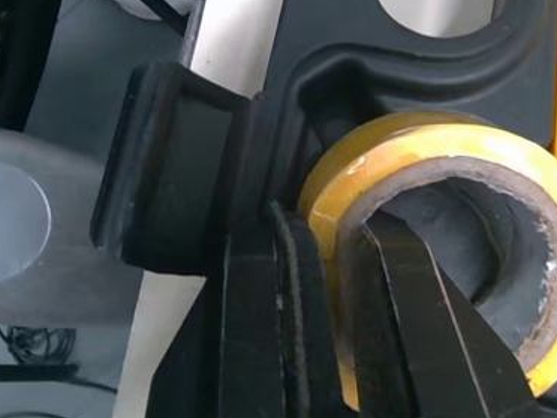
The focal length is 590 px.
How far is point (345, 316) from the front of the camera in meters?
0.091

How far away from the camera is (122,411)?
0.431ft

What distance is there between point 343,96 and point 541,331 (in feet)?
0.170

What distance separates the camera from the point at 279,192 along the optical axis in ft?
0.339

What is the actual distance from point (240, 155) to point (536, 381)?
0.194ft

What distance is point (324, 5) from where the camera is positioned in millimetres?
103

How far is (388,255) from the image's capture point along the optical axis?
7.9cm

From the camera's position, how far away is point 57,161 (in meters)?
0.282

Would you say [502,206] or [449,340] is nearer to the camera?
[449,340]

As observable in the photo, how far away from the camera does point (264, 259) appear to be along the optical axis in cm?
7.9

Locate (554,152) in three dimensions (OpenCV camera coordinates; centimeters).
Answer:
(5.1, -1.1, 10.8)

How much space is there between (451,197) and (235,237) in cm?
4.6

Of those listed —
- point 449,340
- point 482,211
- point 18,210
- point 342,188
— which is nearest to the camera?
point 449,340

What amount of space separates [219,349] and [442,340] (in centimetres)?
2.5

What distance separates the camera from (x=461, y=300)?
0.074m

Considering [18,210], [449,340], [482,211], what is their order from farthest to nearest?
[18,210] → [482,211] → [449,340]

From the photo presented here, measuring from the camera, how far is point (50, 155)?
278 mm

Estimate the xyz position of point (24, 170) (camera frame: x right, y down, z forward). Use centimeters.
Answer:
(-11.5, -1.8, 26.5)

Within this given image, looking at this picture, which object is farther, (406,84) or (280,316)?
(406,84)

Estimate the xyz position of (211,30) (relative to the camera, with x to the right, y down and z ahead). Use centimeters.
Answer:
(-1.5, -3.9, 12.7)

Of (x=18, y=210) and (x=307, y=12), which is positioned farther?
(x=18, y=210)

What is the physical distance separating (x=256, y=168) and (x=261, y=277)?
30mm

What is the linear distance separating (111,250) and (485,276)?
65 mm
